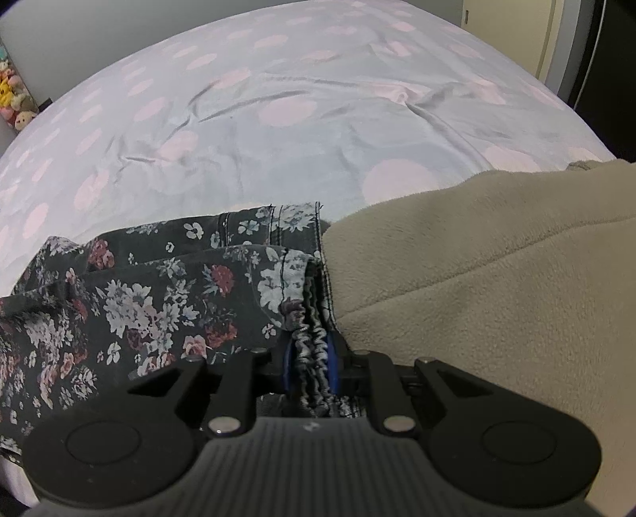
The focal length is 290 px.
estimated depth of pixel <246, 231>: 191 millimeters
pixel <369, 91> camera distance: 315 millimeters
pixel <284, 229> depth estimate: 178 millimeters
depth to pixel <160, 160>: 302 millimeters
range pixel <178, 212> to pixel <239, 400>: 237 millimeters
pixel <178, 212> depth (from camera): 259 millimeters
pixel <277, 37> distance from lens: 460 millimeters
